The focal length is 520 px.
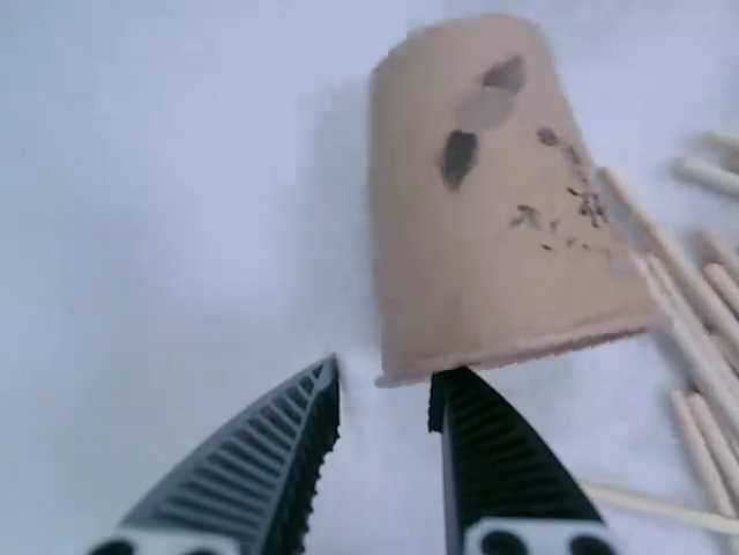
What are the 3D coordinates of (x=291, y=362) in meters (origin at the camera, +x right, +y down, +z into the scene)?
(-0.024, 0.033, 0.191)

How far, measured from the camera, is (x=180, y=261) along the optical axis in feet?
0.623

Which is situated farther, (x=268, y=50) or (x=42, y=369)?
(x=42, y=369)

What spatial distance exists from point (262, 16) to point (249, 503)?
0.141 meters

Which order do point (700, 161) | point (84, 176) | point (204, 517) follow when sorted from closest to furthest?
point (204, 517)
point (700, 161)
point (84, 176)

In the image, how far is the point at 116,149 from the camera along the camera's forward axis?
0.609 ft

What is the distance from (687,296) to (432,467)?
0.102 m

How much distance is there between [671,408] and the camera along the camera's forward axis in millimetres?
171

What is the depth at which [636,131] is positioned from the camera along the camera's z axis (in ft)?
0.499

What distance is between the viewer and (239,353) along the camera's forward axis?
19.4 cm

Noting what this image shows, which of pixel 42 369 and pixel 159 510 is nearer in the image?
pixel 159 510

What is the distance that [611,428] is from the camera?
0.579 ft

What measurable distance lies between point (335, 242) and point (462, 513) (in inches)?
4.18

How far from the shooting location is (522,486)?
91 mm

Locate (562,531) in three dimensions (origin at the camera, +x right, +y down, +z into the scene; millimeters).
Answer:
(31, 39, 80)

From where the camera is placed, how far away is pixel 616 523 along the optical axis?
18.5cm

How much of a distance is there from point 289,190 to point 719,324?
0.141 metres
